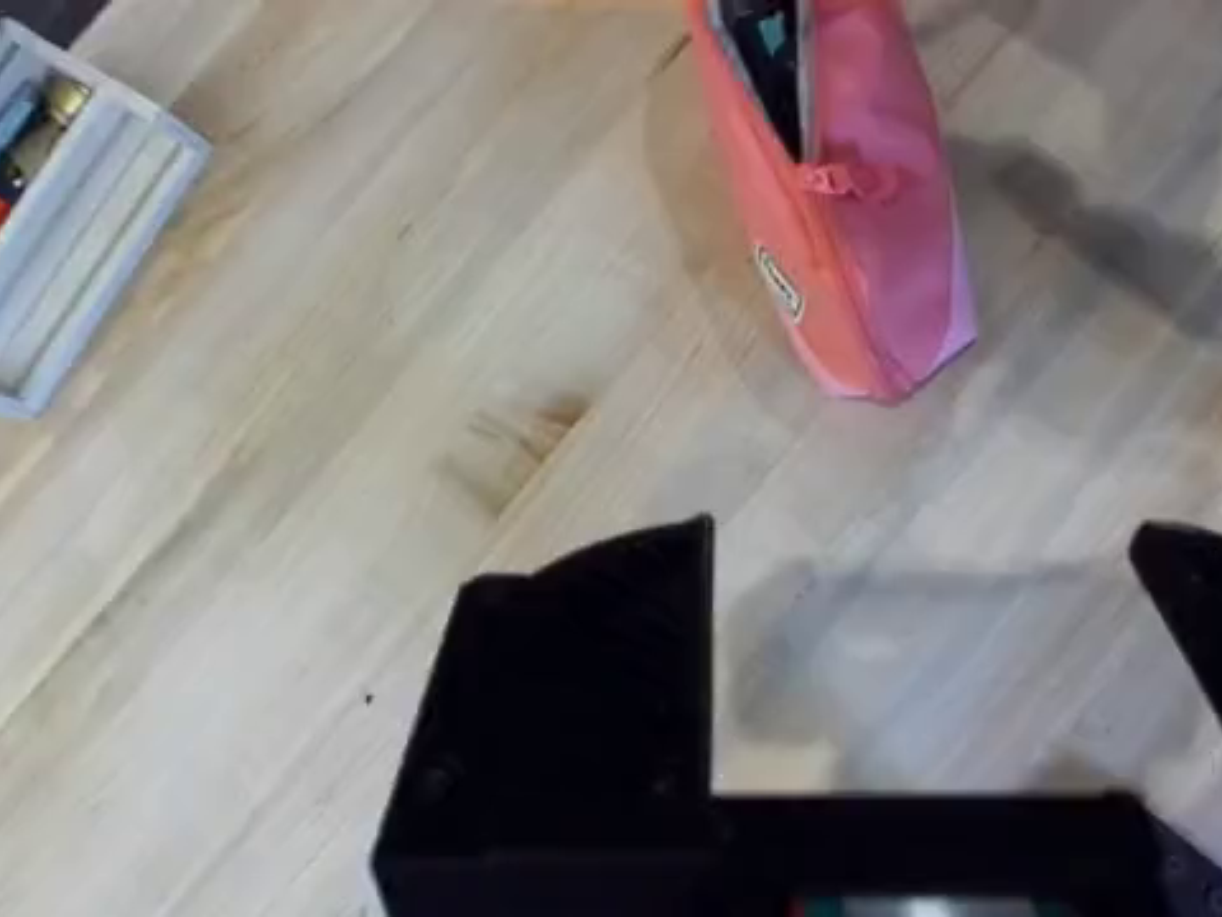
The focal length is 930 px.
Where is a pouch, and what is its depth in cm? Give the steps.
Position in the image: (864, 217)
Endpoints: (742, 214), (944, 163)
Size in the image = √((944 - 742)² + (214 - 163)²) = 208 px
Real size ≈ 9.1 cm
Depth = focal length × real size / size in the image = 930 × 9.1 / 208 = 40.7 cm
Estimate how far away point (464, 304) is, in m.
0.481
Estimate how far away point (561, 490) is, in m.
0.454
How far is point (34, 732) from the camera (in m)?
0.479
